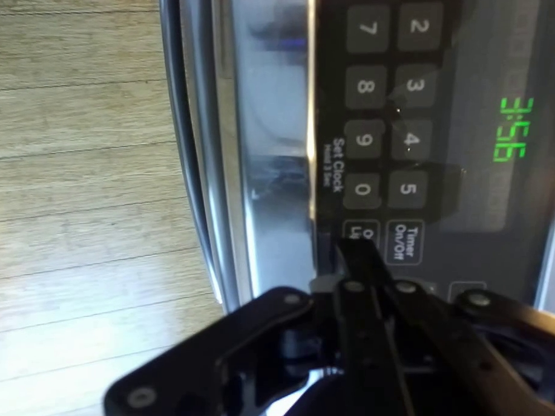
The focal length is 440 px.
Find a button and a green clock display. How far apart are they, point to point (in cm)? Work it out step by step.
Button: at (420, 23), depth ≈ 14.9 cm
Green clock display: at (514, 110), depth ≈ 15.9 cm
Offset in the image plane ≈ 4.6 cm
Depth offset = 15.9 - 14.9 = 1.0 cm
Straight-line distance = √(offset in the image plane² + depth offset²) = √(4.6² + 1.0²) = 4.7 cm
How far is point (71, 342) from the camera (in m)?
1.121
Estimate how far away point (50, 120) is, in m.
0.937
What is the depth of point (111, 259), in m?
1.081
